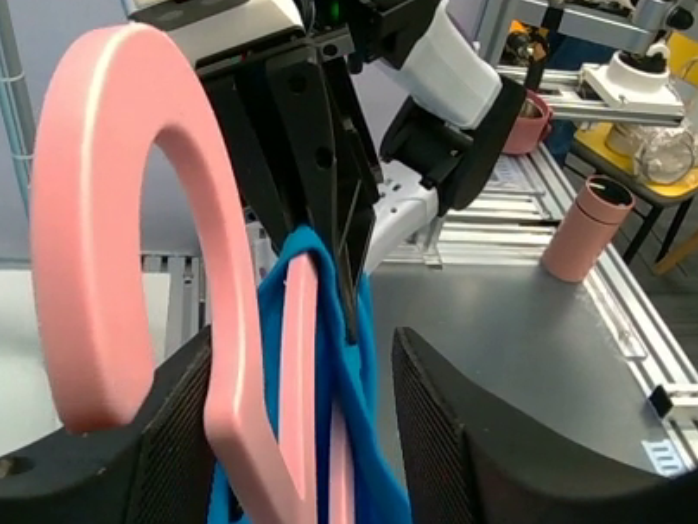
camera range to the point at <579, 370>:
806 millimetres.
the point at <351, 408> distance from viewpoint:
262 millimetres.
which farther the point at <372, 95> or the point at <498, 244>:
The point at <498, 244>.
the point at <640, 182> camera depth:
1973 millimetres.
true distance the point at <351, 408> to the point at <505, 115>:
394 millimetres.
the point at <505, 115> range from camera:
584 millimetres.
the point at <201, 31> z-depth:
259 millimetres.
the point at <498, 244>–the point at <201, 31> distance:
758 millimetres.
